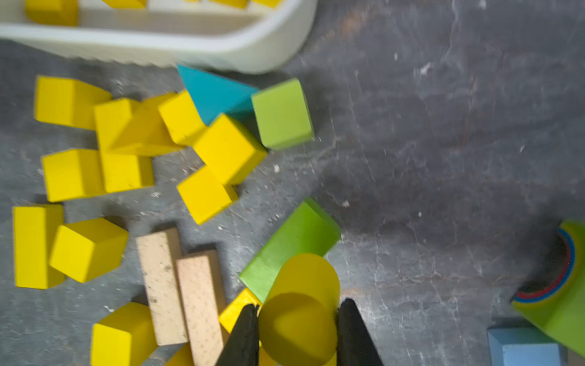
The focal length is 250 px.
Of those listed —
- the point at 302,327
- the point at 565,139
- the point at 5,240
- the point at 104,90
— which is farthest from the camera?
the point at 5,240

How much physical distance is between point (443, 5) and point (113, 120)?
235mm

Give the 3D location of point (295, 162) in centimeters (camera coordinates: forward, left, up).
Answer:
(17.8, -0.2, 1.4)

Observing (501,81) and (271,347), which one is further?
(501,81)

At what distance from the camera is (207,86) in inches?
6.08

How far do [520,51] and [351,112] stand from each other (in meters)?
0.10

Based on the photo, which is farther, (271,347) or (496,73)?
(496,73)

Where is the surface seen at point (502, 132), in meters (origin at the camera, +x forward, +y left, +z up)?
(0.156, -0.130, 0.029)

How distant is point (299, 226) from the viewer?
150 mm

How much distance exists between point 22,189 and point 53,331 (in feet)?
0.38

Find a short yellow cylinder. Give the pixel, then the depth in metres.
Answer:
(303, 274), 0.096 metres

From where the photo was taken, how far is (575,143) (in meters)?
0.15

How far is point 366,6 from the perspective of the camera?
0.544 feet

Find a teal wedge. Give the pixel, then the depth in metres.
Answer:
(216,92), 0.154 metres

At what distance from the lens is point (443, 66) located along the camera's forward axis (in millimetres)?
160

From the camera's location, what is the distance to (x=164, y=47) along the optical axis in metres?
0.12

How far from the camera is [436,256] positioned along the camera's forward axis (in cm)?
16.5

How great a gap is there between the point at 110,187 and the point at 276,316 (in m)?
0.17

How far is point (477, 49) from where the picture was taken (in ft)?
0.51
